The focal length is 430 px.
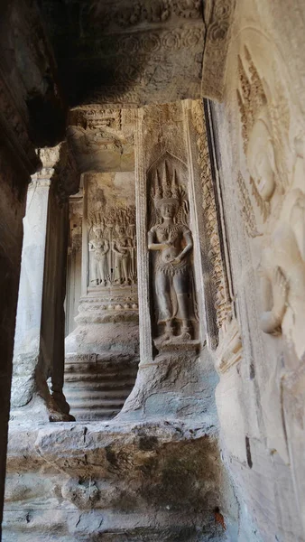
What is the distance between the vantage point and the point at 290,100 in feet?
3.85

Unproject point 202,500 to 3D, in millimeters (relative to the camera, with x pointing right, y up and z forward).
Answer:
(421, -1929, 3590)

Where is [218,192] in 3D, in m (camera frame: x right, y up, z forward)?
(0.38, 0.44, 2.42)

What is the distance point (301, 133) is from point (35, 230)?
4.77 meters

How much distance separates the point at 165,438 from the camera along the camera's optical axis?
3.51 metres

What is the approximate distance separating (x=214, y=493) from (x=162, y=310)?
194 centimetres

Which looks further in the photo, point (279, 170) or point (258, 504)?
point (258, 504)

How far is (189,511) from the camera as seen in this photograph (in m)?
3.58

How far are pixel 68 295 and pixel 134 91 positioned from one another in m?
9.09

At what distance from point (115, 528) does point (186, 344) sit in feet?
5.98

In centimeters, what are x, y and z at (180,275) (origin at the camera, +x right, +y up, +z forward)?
(32, -5, 493)

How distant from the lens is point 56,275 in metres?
5.81

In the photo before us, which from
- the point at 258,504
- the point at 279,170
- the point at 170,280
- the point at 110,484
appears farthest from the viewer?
the point at 170,280

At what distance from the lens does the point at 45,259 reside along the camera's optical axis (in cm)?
541

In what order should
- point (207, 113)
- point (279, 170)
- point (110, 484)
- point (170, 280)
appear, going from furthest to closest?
point (170, 280) → point (110, 484) → point (207, 113) → point (279, 170)

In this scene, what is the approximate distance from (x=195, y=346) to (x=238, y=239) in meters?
2.83

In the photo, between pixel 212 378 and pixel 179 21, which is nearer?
pixel 179 21

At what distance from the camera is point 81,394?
6672 millimetres

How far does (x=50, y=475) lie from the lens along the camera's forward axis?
12.2 ft

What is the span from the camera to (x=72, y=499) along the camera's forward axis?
11.9 feet

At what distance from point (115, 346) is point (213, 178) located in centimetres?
500

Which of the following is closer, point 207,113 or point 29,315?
point 207,113

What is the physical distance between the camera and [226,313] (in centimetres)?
339
